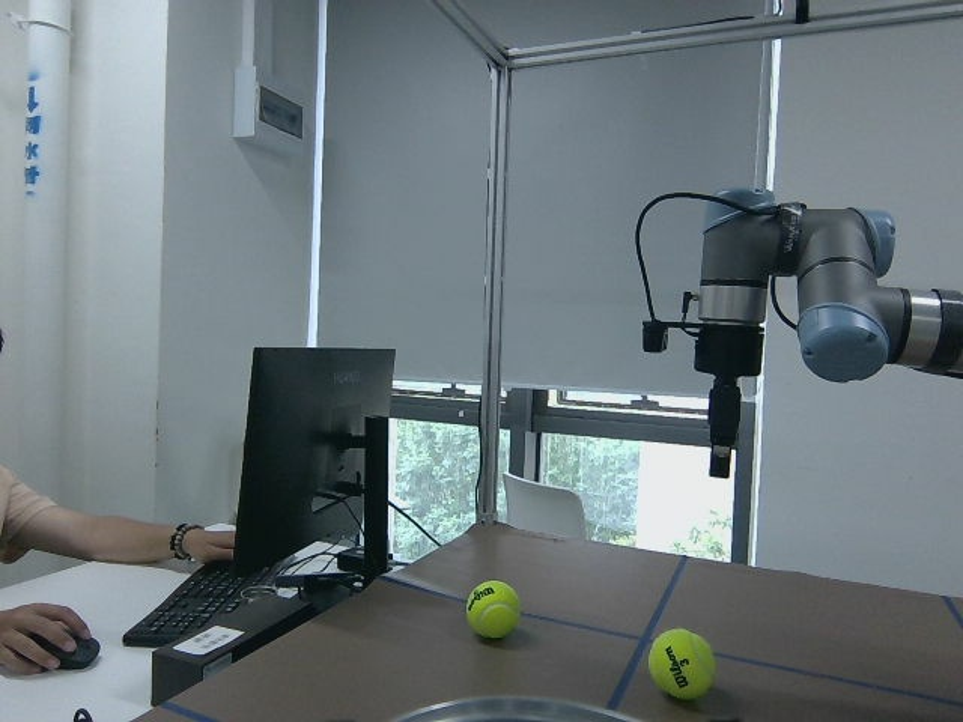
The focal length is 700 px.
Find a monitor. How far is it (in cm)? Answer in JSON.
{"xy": [309, 489], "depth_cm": 109.3}
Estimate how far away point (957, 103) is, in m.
2.050
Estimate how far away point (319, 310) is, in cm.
285.3
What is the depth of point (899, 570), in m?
2.075
